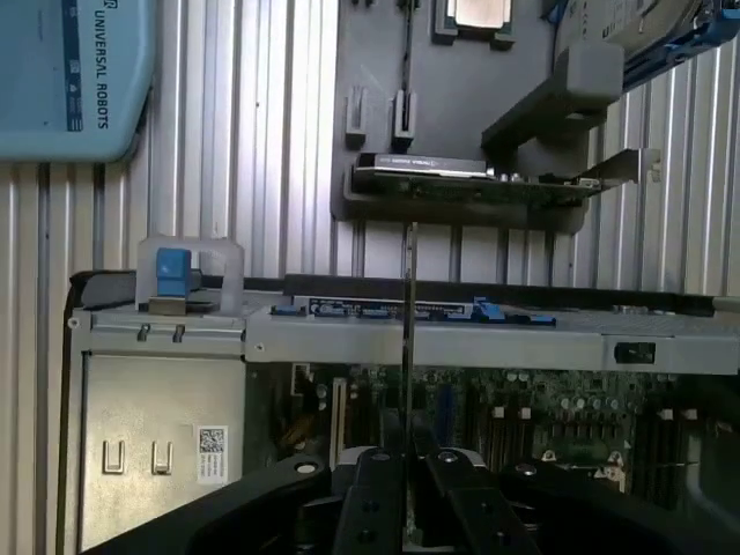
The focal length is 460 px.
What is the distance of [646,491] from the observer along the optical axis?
0.37 m

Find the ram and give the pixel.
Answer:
(407,324)

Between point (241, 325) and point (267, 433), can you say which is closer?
point (241, 325)

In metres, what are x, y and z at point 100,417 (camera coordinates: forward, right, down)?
(0.190, -0.113, 0.057)

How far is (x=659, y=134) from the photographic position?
38.4cm

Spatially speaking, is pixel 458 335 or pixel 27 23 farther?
pixel 27 23

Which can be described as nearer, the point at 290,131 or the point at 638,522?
the point at 638,522

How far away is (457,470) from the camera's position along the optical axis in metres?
0.10

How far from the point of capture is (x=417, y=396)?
35.1 cm

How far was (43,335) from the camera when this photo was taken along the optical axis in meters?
0.34

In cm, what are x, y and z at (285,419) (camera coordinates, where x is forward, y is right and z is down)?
(31.5, -5.8, 9.5)

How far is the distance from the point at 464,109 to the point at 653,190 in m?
0.18

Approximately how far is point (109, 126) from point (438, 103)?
0.789 feet

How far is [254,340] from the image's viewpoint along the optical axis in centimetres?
19.1

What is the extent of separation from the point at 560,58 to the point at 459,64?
0.14 meters

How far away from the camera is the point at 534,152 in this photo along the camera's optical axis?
1.199ft

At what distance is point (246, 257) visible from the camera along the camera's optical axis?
355 millimetres

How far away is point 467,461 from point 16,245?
1.244ft
